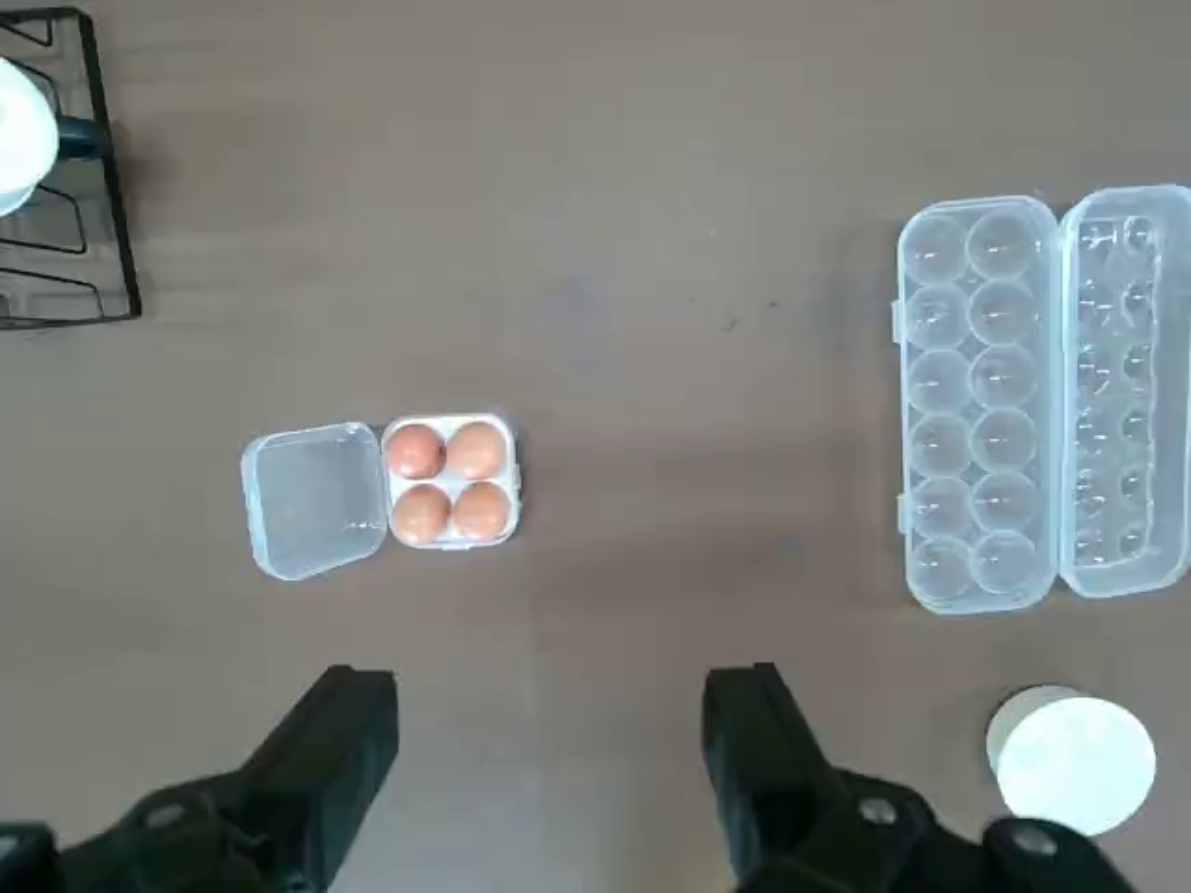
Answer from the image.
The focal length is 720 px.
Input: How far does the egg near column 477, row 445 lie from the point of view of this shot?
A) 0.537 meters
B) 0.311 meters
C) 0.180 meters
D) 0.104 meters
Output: A
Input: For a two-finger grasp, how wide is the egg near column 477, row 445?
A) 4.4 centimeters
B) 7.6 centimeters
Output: A
